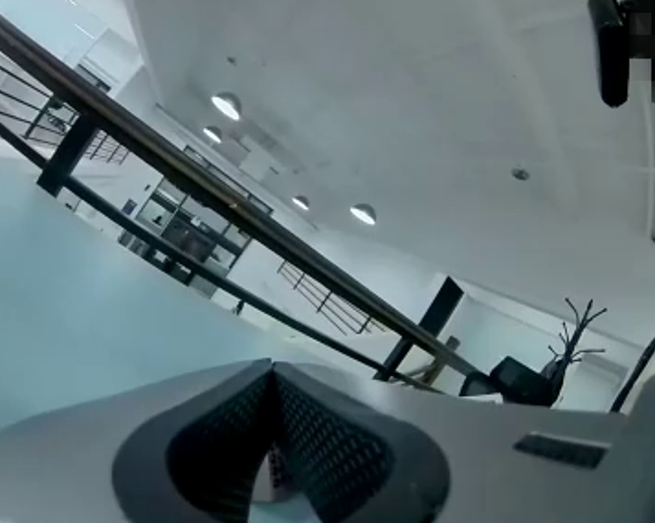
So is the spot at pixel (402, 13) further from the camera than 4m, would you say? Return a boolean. False
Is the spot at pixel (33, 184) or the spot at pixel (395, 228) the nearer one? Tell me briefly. The spot at pixel (33, 184) is in front.
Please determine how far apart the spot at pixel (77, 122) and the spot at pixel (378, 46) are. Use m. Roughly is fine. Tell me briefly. Close to 2.9m.
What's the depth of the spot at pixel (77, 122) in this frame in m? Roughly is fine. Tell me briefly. The spot at pixel (77, 122) sits about 0.5m away.
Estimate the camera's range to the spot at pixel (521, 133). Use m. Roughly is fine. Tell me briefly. Maybe 2.3m.
